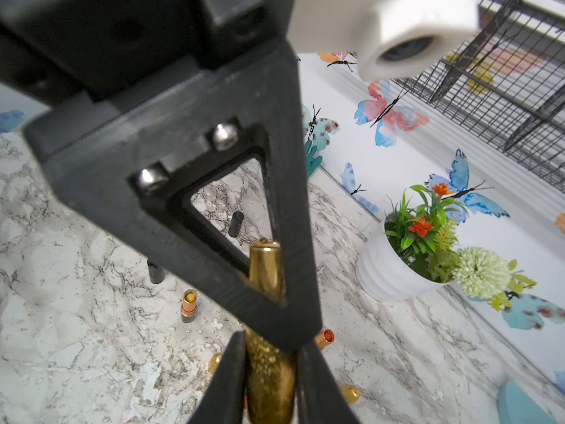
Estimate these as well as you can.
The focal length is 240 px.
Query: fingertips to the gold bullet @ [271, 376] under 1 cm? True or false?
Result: false
